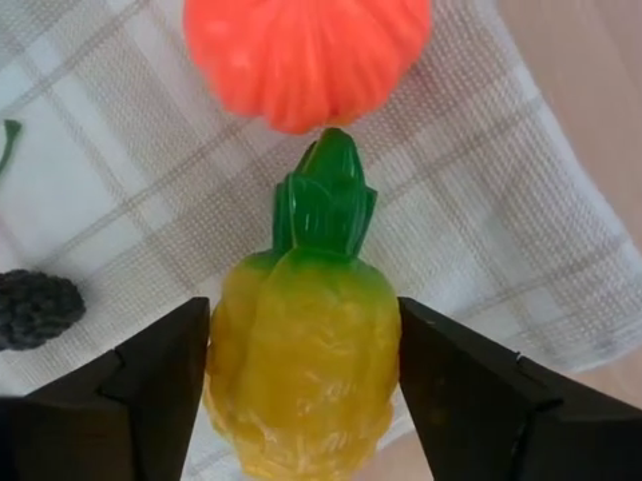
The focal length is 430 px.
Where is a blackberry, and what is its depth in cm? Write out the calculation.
Pixel: (26, 310)
Opposite edges: (28, 270), (28, 349)
Size in the image = 349 - 270 = 79 px
True size ~ 2.1 cm
Distance from the camera = focal length * true size / size in the image = 430 * 2.1 / 79 = 11.4 cm
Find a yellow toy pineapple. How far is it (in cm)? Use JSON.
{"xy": [304, 368], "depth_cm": 8.1}
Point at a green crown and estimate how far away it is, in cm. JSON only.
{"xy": [323, 201], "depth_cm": 9.0}
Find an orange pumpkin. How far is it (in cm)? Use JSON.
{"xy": [305, 54], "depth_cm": 7.6}
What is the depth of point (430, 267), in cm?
11.2
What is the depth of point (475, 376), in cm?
6.9
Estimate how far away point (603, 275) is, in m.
0.11
